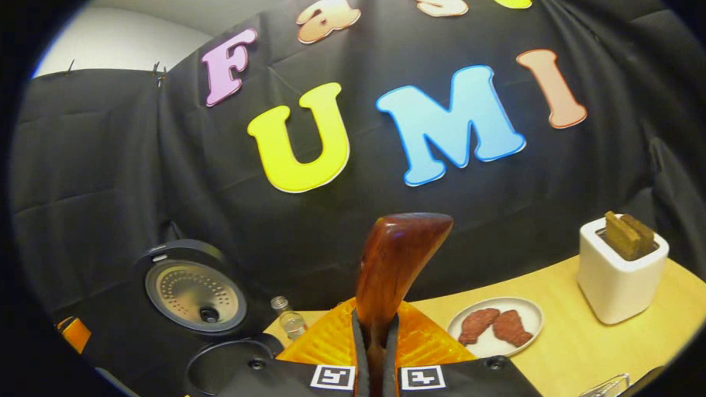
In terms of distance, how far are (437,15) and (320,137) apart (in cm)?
66.5

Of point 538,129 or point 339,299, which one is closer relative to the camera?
point 538,129

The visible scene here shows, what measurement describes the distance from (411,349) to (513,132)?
747 mm

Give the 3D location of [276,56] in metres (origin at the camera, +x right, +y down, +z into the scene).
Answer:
(-0.312, -0.613, 0.773)

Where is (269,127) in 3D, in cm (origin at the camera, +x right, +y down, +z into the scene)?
(-28.9, -26.9, 77.6)

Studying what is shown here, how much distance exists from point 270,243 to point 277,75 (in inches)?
26.86

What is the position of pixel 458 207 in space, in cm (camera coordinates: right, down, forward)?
(30.4, 3.1, 67.1)

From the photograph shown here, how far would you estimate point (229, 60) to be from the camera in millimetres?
832

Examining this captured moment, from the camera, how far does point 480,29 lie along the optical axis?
0.574 m

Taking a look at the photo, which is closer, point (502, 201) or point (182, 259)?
point (182, 259)

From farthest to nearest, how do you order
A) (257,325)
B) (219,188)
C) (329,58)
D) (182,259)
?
(219,188)
(329,58)
(257,325)
(182,259)

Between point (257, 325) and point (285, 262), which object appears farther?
point (285, 262)

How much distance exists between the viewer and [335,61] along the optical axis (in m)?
0.713

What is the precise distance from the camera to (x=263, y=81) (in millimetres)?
788

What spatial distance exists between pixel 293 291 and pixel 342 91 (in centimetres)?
79.0

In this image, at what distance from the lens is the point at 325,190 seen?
755 millimetres

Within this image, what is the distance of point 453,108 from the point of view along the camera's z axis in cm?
64.0

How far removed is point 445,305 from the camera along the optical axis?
579 mm

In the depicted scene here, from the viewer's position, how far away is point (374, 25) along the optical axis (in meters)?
0.665

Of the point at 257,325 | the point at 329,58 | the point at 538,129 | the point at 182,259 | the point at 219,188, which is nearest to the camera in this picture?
the point at 182,259

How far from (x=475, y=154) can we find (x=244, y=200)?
2.547ft

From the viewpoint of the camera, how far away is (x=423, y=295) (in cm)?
72.1

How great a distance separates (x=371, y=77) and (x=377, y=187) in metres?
0.395
